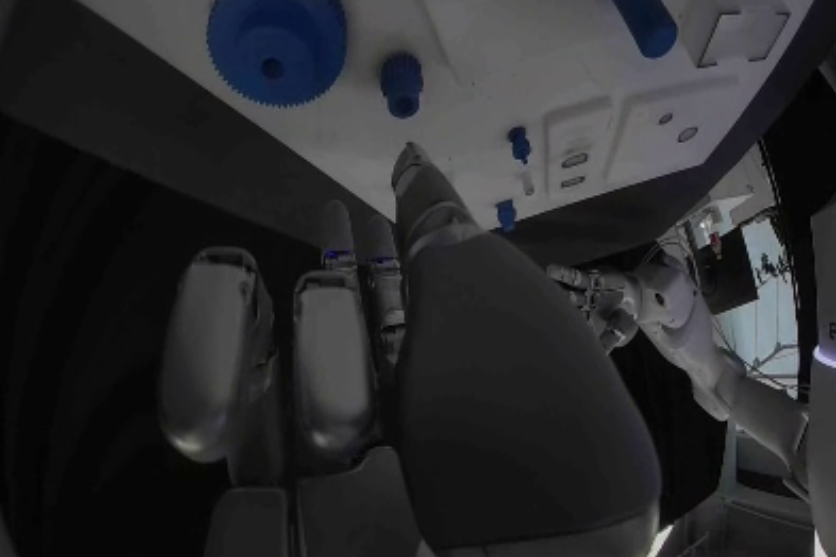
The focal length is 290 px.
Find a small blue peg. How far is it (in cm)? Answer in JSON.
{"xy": [403, 83], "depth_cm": 12.5}
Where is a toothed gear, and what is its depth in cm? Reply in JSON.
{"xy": [277, 24], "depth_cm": 8.3}
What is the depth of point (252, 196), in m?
0.209
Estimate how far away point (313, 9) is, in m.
0.088
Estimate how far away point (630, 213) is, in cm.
39.8
